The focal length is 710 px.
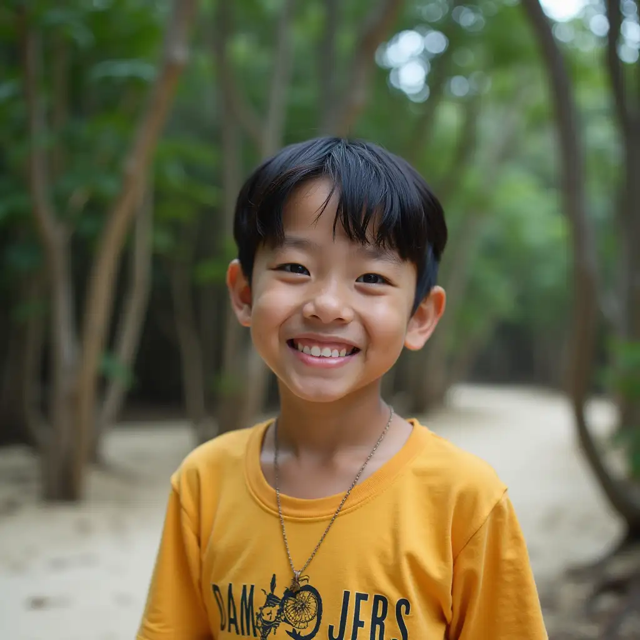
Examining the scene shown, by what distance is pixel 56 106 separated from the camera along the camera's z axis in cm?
559

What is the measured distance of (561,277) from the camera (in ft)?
57.0

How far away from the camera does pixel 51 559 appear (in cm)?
394

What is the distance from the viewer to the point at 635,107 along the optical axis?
4.30 metres

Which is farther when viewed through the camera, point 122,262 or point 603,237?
point 603,237

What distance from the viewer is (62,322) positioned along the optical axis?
5086 millimetres

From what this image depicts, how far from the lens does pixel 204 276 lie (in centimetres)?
633

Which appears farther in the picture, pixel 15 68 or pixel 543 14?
pixel 15 68

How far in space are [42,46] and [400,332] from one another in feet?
17.1

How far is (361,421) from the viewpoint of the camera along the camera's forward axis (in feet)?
3.76

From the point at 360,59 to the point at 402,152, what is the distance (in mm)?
4717

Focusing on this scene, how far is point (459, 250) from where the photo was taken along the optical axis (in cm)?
1172

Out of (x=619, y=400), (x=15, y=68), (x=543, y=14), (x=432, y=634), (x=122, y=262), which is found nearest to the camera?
(x=432, y=634)

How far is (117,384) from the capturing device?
20.5 ft

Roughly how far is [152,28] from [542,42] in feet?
9.76

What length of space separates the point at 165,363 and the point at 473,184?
6.24 m

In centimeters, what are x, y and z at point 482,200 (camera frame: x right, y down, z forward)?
(217, -160, 954)

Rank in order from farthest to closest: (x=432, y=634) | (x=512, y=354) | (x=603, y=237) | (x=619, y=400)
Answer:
1. (x=512, y=354)
2. (x=603, y=237)
3. (x=619, y=400)
4. (x=432, y=634)

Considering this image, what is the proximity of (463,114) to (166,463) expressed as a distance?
6766 mm

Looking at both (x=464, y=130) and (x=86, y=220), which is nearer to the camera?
(x=86, y=220)

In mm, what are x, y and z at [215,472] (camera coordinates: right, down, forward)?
(-174, 253, 1184)

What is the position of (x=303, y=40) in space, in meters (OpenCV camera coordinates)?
(-0.22, -3.66, 9.31)

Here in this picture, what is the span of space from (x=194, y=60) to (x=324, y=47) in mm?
2570
